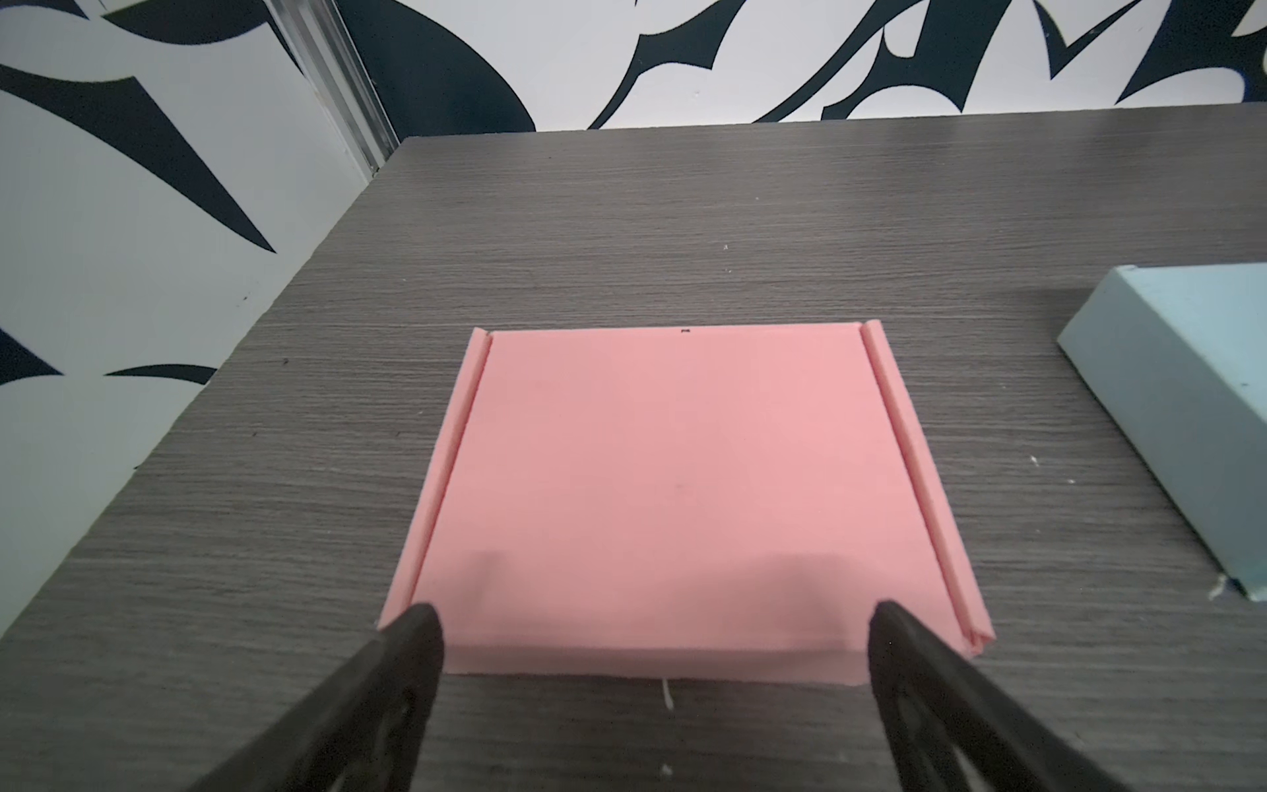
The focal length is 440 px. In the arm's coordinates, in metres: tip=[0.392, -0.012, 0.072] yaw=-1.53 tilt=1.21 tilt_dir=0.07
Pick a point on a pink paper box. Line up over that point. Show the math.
Pink paper box: pixel (683, 499)
Spot straight below the gripper: (651, 657)
Error right in the image ~ 0.011 m
Error up in the image ~ 0.038 m
Image right, in the arm's axes = (cos(yaw), sin(yaw)) = (cos(-1.53), sin(-1.53)) = (0.041, -0.999)
Image up, in the arm's axes = (-sin(yaw), cos(yaw)) = (0.999, 0.041)
Move = error right * image right + error up * image up = 0.011 * (0.041, -0.999) + 0.038 * (0.999, 0.041) = (0.038, -0.009) m
New position = tip + move = (0.392, -0.012) + (0.038, -0.009) = (0.430, -0.021) m
Length of the move = sqrt(0.038**2 + (-0.009)**2) = 0.039 m
Lined up already (within 0.02 m)? 0.039 >= 0.02, so no
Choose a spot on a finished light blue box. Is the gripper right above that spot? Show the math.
Finished light blue box: pixel (1163, 342)
Spot straight below the gripper: (651, 657)
Error right in the image ~ 0.184 m
Error up in the image ~ 0.087 m
Image right, in the arm's axes = (cos(yaw), sin(yaw)) = (cos(-1.53), sin(-1.53)) = (0.041, -0.999)
Image up, in the arm's axes = (-sin(yaw), cos(yaw)) = (0.999, 0.041)
Move = error right * image right + error up * image up = 0.184 * (0.041, -0.999) + 0.087 * (0.999, 0.041) = (0.094, -0.180) m
New position = tip + move = (0.392, -0.012) + (0.094, -0.180) = (0.486, -0.192) m
Length of the move = sqrt(0.094**2 + (-0.180)**2) = 0.203 m
Lined up (within 0.02 m)? 0.203 >= 0.02, so no
